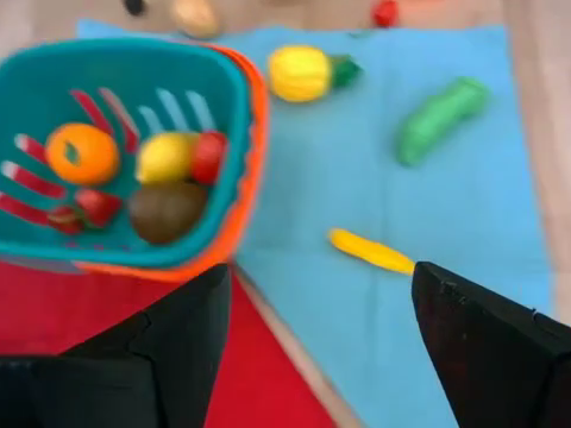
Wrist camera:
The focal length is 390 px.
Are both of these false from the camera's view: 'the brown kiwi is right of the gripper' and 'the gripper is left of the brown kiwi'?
Yes.
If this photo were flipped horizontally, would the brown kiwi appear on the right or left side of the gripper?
Right.
